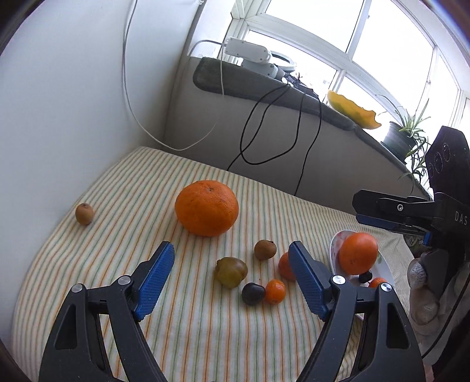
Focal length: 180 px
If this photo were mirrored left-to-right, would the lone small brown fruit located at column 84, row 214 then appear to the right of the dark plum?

yes

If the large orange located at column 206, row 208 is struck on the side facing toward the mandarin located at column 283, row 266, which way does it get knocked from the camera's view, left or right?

left

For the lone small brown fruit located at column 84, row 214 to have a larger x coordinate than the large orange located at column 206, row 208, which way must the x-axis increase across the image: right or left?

left

